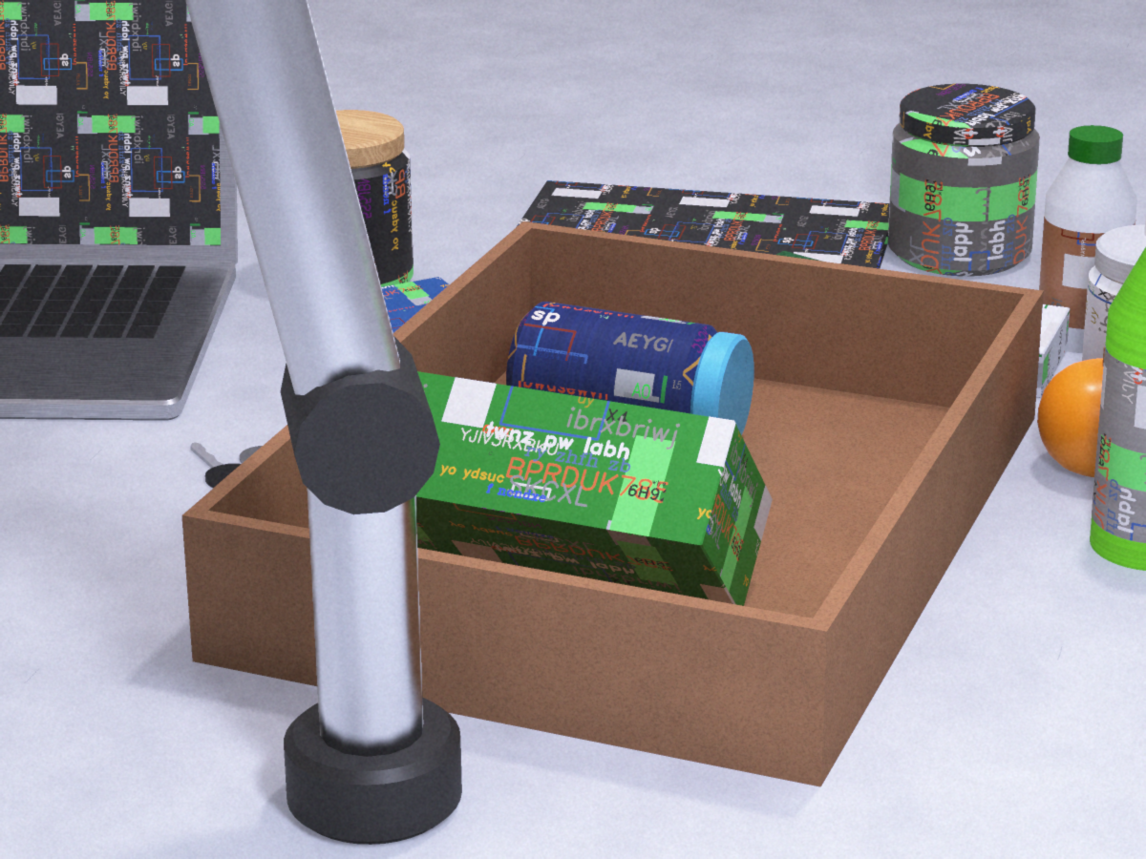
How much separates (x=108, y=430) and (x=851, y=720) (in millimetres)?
492

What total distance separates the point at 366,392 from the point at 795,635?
218mm

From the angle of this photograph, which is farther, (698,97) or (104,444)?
(698,97)

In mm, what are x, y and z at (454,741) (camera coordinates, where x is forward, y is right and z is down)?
(1140, -49, 129)

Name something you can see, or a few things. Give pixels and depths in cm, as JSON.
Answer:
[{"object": "bottle", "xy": [1082, 219], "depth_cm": 155.3}]

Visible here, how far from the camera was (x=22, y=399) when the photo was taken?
1.51 meters

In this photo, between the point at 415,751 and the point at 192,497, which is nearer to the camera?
the point at 415,751

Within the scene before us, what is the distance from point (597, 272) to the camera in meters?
1.56

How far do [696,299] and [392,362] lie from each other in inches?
19.63

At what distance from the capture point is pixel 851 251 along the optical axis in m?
1.71

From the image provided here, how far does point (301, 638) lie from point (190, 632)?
0.06m

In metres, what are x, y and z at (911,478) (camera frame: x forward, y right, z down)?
(1.266, 0.155, 0.023)

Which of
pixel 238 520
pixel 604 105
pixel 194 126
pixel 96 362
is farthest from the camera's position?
pixel 604 105

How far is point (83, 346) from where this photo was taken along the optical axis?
61.91 inches

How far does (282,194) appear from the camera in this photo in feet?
3.35

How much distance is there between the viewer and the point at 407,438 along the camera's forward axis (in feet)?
3.48

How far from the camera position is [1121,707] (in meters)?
1.23

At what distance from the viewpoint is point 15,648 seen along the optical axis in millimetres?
1280
